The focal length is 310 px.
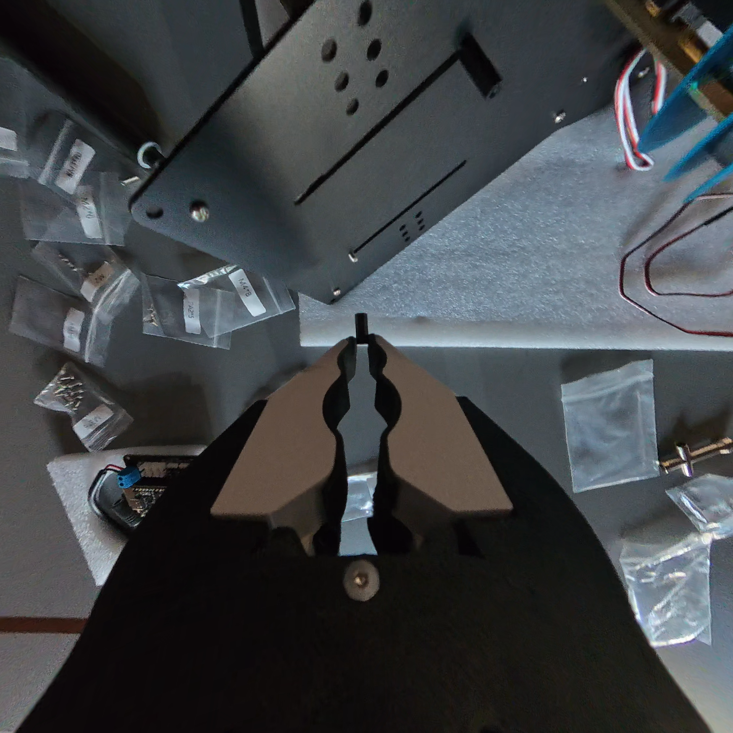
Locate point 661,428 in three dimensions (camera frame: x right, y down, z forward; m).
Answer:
(0.211, 0.045, 0.220)

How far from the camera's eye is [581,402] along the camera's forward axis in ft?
0.705

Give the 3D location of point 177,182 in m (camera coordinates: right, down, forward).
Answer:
(-0.047, -0.046, 0.077)

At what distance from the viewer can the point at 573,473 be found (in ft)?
0.761

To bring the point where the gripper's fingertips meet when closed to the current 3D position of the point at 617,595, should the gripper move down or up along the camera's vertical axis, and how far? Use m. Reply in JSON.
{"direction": "down", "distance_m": 0.052}

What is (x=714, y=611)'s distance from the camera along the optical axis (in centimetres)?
26.2

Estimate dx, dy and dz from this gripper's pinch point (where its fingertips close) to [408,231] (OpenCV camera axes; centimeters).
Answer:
(2.5, -6.2, 1.8)

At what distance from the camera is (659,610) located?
0.838 feet

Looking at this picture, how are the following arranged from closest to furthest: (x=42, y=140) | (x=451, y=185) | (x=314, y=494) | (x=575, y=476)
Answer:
1. (x=314, y=494)
2. (x=451, y=185)
3. (x=42, y=140)
4. (x=575, y=476)

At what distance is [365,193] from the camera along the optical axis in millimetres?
121

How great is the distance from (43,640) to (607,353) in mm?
560

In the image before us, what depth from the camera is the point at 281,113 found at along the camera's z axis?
76 millimetres

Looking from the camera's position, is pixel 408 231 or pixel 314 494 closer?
pixel 314 494

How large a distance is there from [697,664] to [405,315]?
42.1 centimetres

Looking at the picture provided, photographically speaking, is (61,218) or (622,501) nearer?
(61,218)

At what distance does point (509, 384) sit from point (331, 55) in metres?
0.199

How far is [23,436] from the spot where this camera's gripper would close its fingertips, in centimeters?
28.4

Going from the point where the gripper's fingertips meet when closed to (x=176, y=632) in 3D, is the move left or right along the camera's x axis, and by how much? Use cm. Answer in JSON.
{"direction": "left", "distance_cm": 2.6}

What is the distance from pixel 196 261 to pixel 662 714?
244 mm

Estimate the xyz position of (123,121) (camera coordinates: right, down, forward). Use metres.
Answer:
(-0.133, -0.134, 0.168)

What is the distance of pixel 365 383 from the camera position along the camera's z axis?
219 millimetres

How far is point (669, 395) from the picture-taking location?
8.38 inches

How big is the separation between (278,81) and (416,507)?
101 millimetres

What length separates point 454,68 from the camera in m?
0.092

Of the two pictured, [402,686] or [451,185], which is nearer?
[402,686]

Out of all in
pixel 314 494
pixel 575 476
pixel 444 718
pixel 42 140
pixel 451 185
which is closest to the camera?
pixel 444 718

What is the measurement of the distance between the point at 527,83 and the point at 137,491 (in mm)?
311
